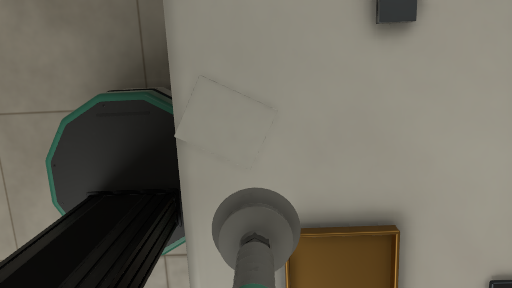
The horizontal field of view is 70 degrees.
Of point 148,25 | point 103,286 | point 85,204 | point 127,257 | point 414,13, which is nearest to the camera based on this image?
point 414,13

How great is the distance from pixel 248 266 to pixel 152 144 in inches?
41.12

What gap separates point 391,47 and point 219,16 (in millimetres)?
196

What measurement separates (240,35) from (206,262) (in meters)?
0.286

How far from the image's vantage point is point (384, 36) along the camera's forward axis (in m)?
0.411

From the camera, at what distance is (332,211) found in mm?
456

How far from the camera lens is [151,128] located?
1123 mm

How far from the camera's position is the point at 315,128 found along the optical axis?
1.425 ft

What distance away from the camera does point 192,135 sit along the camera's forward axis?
43.8cm

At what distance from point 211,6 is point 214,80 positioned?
81 mm

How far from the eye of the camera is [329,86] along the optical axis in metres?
0.424

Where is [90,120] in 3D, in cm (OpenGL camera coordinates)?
(-50.6, 7.2, -112.2)

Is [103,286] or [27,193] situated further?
[27,193]

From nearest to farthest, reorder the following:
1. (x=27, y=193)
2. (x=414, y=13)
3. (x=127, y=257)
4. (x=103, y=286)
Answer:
(x=414, y=13), (x=103, y=286), (x=127, y=257), (x=27, y=193)

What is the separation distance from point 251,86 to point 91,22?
3.646 feet

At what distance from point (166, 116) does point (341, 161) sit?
0.776 metres

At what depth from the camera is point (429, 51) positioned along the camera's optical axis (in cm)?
41.3

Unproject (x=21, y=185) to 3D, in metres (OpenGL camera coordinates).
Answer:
(-0.917, -0.162, -1.436)

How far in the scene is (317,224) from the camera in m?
0.460

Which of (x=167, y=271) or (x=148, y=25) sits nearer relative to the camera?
(x=148, y=25)

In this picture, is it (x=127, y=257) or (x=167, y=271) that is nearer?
(x=127, y=257)

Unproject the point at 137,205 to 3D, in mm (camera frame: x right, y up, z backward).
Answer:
(-342, -177, -1058)

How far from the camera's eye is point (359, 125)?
0.433 meters
